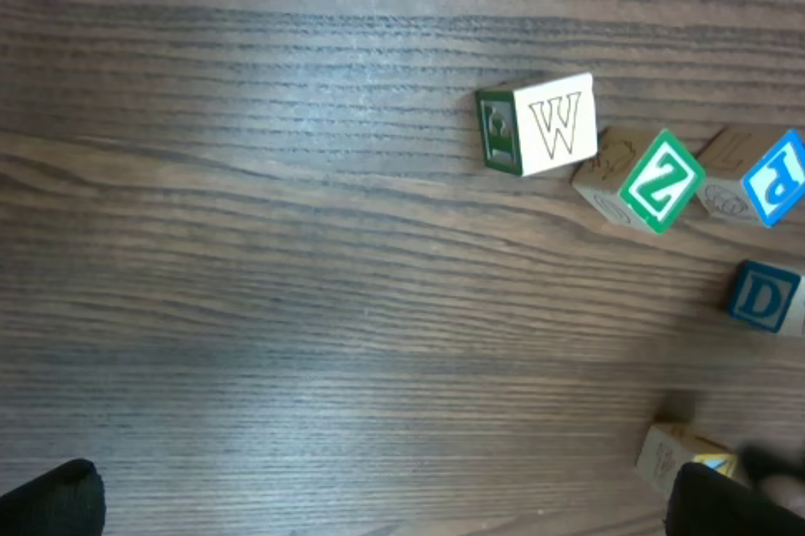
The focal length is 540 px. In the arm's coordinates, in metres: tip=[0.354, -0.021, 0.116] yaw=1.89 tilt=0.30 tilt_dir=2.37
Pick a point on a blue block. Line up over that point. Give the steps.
Blue block: at (765, 288)
Spot straight below the gripper: (289, 290)
Error right in the picture ≈ 0.223 m
Error up in the picture ≈ -0.011 m
Picture right, in the arm's axes = (cos(yaw), sin(yaw)) = (cos(1.89), sin(1.89)) = (-0.314, 0.949)
Picture up, in the arm's axes = (-sin(yaw), cos(yaw)) = (-0.949, -0.314)
Move = error right × picture right + error up × picture up = 0.223 × (-0.314, 0.949) + (-0.011) × (-0.949, -0.314) = (-0.060, 0.215) m
New position = tip + move = (0.354, -0.021) + (-0.060, 0.215) = (0.294, 0.194) m
Distance to move = √((-0.060)² + 0.215²) = 0.223 m
Lined up before the move (within 0.02 m)? 0.223 ≥ 0.02, so no
